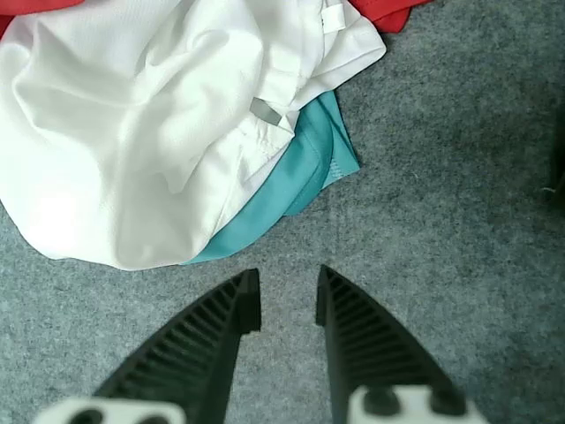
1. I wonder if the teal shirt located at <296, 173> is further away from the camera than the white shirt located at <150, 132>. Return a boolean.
True
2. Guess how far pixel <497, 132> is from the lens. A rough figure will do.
10 inches
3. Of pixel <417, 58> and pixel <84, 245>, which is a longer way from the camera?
Pixel <417, 58>
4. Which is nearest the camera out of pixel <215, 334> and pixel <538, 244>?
Pixel <215, 334>
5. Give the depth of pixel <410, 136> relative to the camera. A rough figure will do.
10 inches
